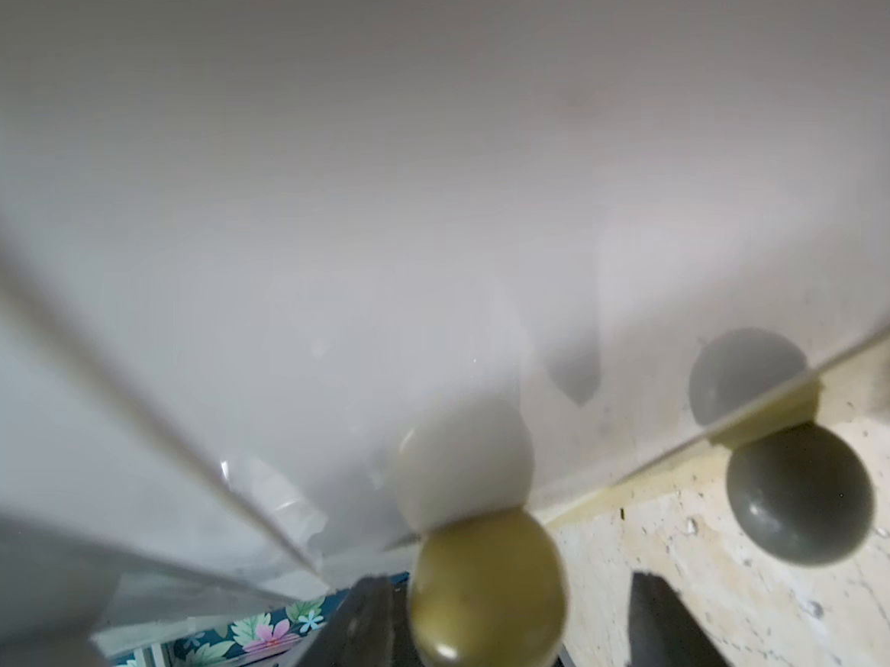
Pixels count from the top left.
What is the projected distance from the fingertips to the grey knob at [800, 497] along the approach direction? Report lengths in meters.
about 0.015 m
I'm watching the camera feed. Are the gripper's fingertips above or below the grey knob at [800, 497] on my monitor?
below
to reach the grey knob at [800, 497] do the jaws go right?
yes
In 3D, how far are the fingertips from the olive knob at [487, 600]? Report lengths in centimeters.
about 1.3 cm
